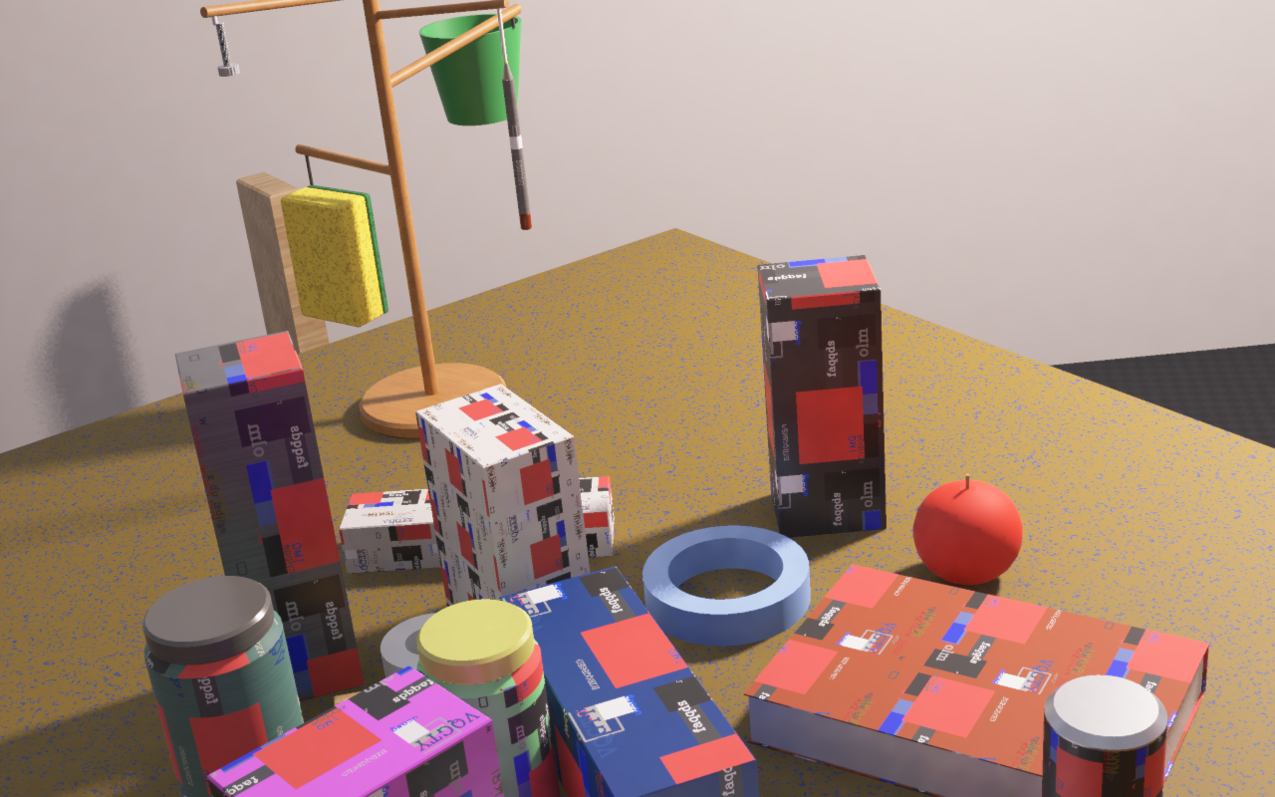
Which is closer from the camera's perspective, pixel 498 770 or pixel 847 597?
pixel 498 770

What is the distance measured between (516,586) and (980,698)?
0.936 ft

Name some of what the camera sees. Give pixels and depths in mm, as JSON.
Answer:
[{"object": "pen", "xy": [516, 147], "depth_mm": 1206}, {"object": "sponge", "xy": [335, 254], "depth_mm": 1313}]

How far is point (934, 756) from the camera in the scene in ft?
2.836

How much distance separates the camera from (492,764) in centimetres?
70.5

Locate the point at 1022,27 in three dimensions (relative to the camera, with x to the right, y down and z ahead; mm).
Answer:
(744, -717, 3117)

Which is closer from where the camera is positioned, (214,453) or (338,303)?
(214,453)

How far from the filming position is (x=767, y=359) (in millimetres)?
1097

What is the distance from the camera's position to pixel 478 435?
0.984 meters

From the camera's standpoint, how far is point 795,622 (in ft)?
3.396

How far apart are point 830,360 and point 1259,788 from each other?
37.7 cm

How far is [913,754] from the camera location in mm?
872

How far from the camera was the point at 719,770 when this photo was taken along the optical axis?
0.799 meters

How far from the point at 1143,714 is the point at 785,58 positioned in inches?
100.10

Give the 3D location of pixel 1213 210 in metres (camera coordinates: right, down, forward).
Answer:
(1.177, -0.383, 3.296)

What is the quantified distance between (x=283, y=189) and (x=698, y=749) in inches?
78.94

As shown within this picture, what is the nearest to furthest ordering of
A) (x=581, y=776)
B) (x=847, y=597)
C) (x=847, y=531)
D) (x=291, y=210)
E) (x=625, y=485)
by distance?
(x=581, y=776) → (x=847, y=597) → (x=847, y=531) → (x=625, y=485) → (x=291, y=210)

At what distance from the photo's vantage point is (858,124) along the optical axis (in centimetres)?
318.6
